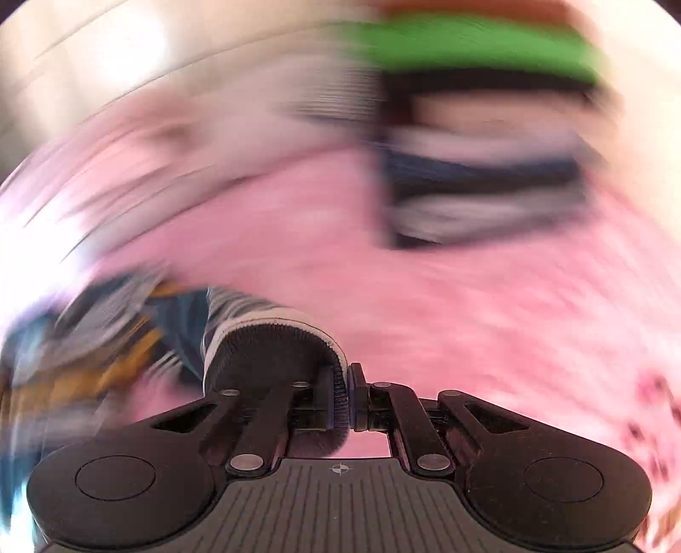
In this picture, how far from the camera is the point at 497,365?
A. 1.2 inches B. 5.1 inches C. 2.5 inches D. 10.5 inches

D. 10.5 inches

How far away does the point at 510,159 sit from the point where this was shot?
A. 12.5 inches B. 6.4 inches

A. 12.5 inches

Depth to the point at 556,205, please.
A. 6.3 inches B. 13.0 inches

B. 13.0 inches

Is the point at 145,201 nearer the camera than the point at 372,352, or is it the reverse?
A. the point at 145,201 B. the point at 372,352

B. the point at 372,352

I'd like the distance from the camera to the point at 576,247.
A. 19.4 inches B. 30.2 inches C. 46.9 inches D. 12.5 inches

D. 12.5 inches

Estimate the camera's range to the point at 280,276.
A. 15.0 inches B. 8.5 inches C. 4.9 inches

A. 15.0 inches

